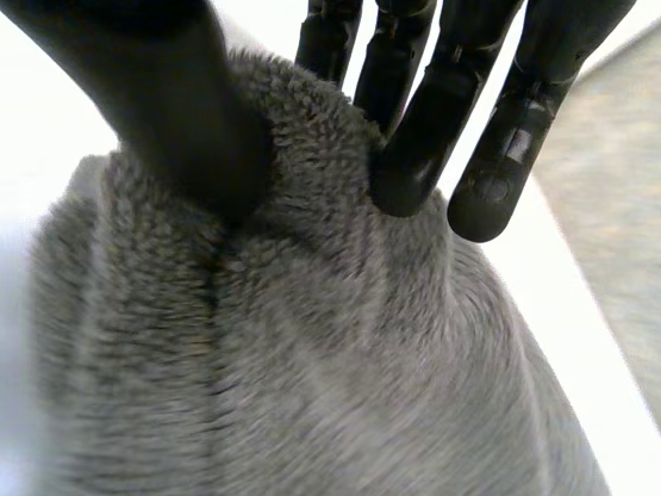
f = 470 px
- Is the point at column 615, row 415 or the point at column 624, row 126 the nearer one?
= point at column 615, row 415
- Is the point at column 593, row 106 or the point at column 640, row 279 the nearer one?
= point at column 640, row 279
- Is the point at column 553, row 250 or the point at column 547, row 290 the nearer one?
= point at column 547, row 290
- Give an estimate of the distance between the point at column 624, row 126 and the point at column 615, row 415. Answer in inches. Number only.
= 17.8
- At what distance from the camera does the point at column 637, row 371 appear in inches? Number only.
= 22.9
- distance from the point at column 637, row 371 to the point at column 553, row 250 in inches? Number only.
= 7.0
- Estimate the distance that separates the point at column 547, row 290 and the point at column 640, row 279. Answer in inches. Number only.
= 7.6
